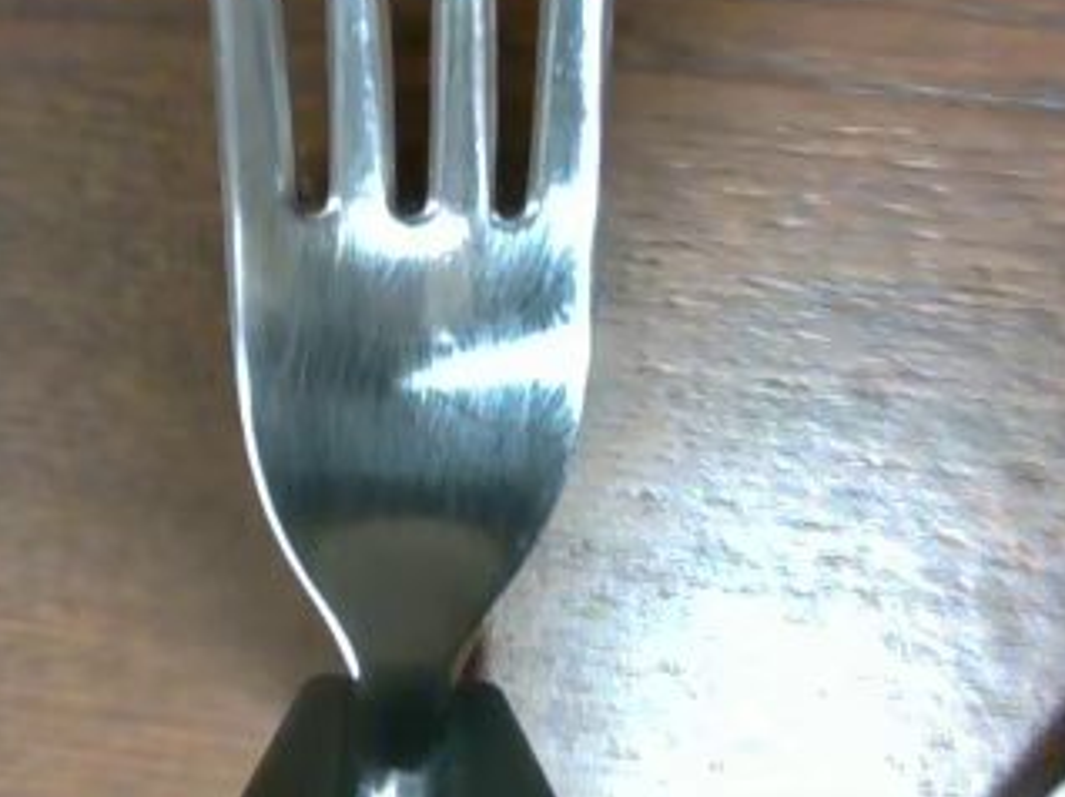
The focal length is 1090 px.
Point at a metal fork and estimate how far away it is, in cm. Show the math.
Pixel: (406, 316)
Endpoints: (236, 336), (587, 336)
Size in pixels = 587 - 236 = 351 px
True size: about 2.6 cm
Depth = focal length * true size / size in pixels = 1090 * 2.6 / 351 = 8.1 cm
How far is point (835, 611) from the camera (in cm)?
9.3
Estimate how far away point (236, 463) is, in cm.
9.1
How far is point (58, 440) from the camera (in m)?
0.09
